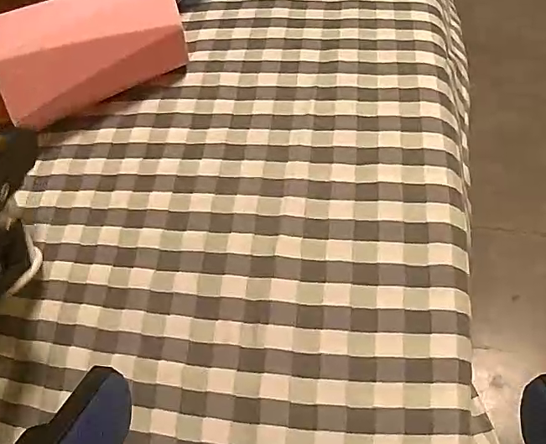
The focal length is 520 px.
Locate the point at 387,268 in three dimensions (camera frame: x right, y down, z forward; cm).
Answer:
(4.4, 1.8, 19.6)

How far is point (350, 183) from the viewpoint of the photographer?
0.218 meters

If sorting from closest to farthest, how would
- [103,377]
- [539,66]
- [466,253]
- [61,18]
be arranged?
[103,377], [466,253], [61,18], [539,66]

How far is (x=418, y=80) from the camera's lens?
0.243 metres

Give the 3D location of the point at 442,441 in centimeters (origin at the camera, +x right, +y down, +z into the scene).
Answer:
(5.7, 7.6, 15.9)

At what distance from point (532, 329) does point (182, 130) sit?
0.621 metres

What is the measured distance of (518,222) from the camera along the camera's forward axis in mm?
752

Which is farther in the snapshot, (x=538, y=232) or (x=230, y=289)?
(x=538, y=232)

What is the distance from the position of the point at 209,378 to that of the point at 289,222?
0.231ft

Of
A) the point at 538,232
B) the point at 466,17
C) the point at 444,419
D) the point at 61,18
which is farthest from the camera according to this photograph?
the point at 466,17

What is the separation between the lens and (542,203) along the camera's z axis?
2.502 ft

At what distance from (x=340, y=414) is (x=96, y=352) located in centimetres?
9.7

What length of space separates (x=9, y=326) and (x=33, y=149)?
3.08 inches

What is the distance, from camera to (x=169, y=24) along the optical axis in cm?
23.5

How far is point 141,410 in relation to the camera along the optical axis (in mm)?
179

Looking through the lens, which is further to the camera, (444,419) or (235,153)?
(235,153)

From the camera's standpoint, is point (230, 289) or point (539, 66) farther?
point (539, 66)

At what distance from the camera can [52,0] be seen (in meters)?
0.228

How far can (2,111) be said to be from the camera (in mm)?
260

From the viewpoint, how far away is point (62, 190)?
0.781 ft

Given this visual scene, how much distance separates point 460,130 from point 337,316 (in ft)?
0.390

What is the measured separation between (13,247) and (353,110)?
16.1 cm

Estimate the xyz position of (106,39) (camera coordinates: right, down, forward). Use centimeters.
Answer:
(-8.1, -8.7, 22.7)
